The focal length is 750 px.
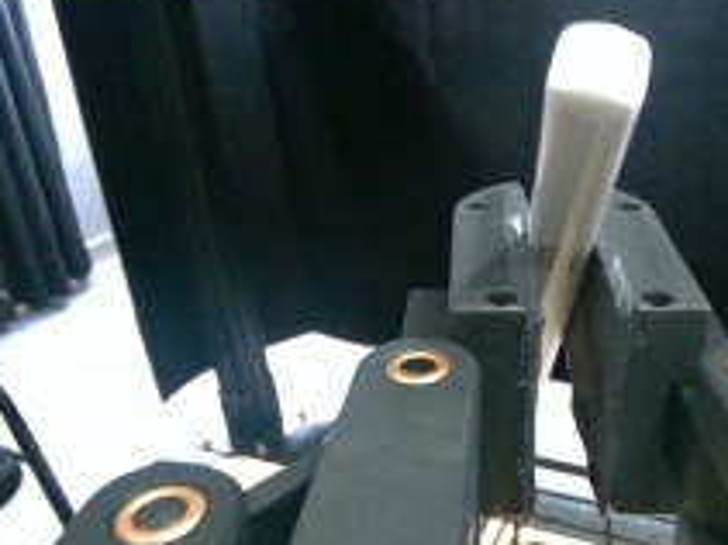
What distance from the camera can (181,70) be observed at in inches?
51.93

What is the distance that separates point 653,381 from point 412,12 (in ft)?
3.996

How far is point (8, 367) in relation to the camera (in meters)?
2.101

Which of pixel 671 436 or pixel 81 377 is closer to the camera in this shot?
pixel 671 436

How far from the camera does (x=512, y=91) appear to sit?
118.2 centimetres

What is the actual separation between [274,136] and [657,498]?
1.430 meters

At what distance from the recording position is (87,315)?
2323mm

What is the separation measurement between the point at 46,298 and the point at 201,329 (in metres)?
1.075

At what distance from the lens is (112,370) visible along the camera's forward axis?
2014mm

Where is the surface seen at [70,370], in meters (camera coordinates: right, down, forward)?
(-0.729, 0.245, 2.043)

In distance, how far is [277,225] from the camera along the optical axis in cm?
152.5

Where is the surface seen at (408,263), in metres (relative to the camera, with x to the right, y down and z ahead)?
(0.090, -0.018, 1.449)

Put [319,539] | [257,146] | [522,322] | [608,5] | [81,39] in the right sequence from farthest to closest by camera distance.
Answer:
1. [257,146]
2. [81,39]
3. [608,5]
4. [522,322]
5. [319,539]

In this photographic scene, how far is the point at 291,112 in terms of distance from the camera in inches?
56.20

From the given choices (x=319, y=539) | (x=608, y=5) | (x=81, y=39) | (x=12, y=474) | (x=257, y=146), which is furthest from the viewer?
(x=257, y=146)

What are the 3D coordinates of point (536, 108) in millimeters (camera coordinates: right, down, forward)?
(280, -265, 1175)

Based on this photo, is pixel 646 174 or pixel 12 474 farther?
pixel 646 174

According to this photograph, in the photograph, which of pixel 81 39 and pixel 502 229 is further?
pixel 81 39

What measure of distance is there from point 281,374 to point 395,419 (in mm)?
1663

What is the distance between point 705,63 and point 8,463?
3.459 feet

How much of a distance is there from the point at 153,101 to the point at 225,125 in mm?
133

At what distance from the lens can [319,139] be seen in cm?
142.7

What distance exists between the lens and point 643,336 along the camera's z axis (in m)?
0.074
